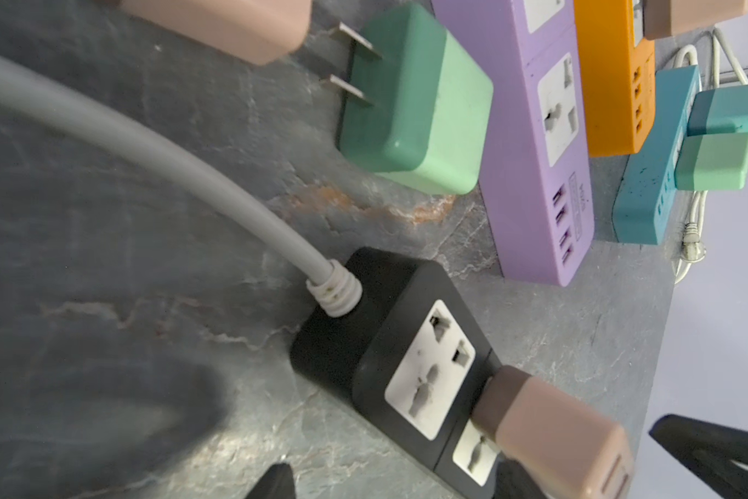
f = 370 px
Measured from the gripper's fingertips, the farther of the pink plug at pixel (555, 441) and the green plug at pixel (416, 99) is the green plug.
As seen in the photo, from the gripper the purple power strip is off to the right.
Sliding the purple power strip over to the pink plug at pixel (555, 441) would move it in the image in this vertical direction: down.
